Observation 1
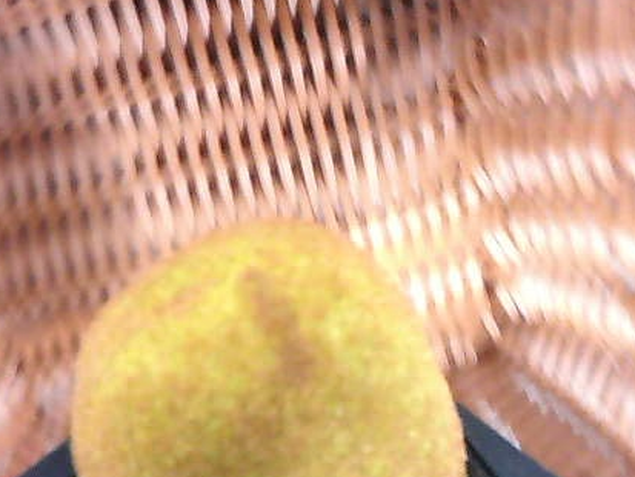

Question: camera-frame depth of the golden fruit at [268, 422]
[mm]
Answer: 80 mm

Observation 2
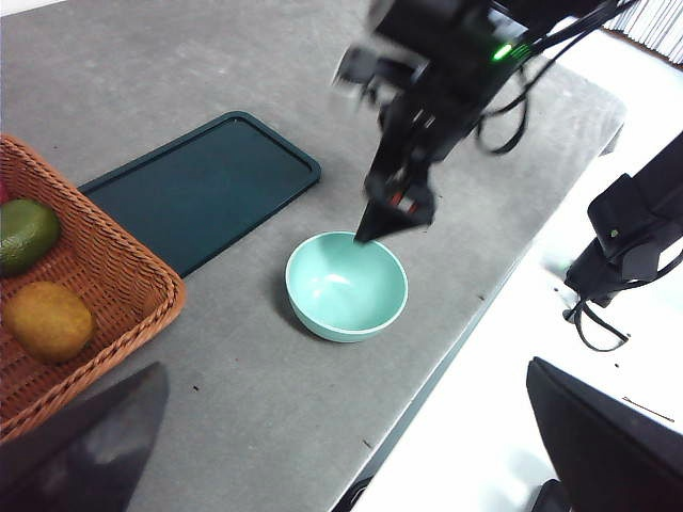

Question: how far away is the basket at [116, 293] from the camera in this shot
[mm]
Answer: 455 mm

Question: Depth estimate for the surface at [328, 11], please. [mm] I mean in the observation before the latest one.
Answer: 166 mm

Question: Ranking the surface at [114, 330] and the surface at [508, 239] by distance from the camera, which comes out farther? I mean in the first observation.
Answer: the surface at [508, 239]

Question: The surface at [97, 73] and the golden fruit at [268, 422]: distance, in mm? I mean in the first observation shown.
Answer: 115 mm

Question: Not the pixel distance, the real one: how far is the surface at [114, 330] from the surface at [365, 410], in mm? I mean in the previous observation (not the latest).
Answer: 34 mm

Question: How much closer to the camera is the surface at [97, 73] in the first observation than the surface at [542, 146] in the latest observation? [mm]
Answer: 604 mm

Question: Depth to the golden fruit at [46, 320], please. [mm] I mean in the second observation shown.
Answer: 385 mm

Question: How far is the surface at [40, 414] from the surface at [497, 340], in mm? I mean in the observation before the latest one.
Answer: 128 mm

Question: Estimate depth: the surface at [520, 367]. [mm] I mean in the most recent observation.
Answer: 509 mm

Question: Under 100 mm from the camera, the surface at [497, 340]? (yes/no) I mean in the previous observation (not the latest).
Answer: no

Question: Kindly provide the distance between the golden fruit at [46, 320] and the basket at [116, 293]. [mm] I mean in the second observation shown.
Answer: 76 mm

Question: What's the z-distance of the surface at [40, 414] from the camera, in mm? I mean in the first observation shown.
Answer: 192 mm

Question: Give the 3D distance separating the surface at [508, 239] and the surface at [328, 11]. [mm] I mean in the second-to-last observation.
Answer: 71 mm

